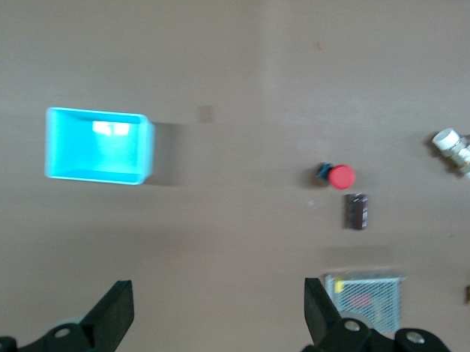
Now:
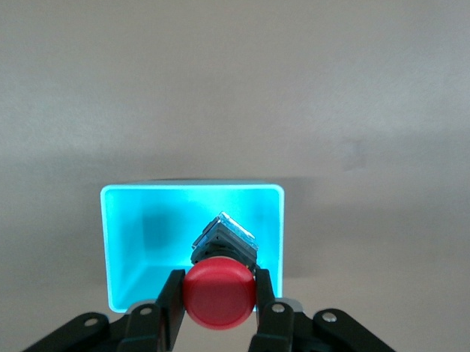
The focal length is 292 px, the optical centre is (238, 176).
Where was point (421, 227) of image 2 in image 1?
[246, 160]
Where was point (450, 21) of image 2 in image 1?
[261, 42]
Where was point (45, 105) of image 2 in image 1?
[31, 69]
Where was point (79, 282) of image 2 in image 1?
[39, 176]
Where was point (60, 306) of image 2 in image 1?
[26, 190]
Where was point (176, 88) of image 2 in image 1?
[106, 66]
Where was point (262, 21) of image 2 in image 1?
[156, 33]
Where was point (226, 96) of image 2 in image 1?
[133, 73]
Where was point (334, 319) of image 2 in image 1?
on the gripper
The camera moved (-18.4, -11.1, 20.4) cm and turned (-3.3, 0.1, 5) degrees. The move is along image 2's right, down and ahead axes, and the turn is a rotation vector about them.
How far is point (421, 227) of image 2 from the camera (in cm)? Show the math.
Same point in image 1: (246, 160)
Lens distortion: small
Without the rotation = (246, 160) rotated by (3.3, -0.1, -5) degrees = (243, 142)
Disparity in x = 243 - 421 = -178 px
Pixels from centre = 243 - 238 = 5 px
Depth = (focal length * move right - pixels from centre * move ahead) / disparity = (292 * (-18.4) - 5 * 20.4) / (-178) = (-5372.8 - 102) / (-178) = -5474.8 / (-178) = 30.8 cm
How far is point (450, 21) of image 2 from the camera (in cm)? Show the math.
Same point in image 1: (261, 42)
Lens distortion: small
Without the rotation = (261, 42) rotated by (3.3, -0.1, -5) degrees = (248, 20)
Disparity in x = 248 - 450 = -202 px
Pixels from centre = 248 - 238 = 10 px
Depth = (focal length * move right - pixels from centre * move ahead) / disparity = (292 * (-18.4) - 10 * 20.4) / (-202) = (-5372.8 - 204) / (-202) = -5576.8 / (-202) = 27.6 cm
